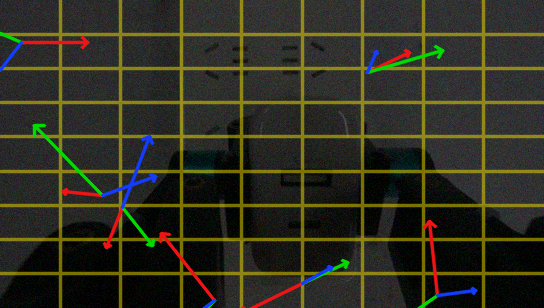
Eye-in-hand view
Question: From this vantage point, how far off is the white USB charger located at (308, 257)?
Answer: 8.9 cm

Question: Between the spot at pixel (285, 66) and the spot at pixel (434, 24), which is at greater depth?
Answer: the spot at pixel (434, 24)

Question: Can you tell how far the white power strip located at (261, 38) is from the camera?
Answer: 14.2 cm

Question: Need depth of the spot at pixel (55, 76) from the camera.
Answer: 16.8 cm

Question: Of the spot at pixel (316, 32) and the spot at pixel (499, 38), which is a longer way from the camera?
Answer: the spot at pixel (499, 38)

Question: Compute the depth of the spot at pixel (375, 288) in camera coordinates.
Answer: 16.6 cm

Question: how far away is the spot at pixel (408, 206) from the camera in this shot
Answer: 6.9 cm

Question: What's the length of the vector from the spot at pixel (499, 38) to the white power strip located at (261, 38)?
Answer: 15.3 cm

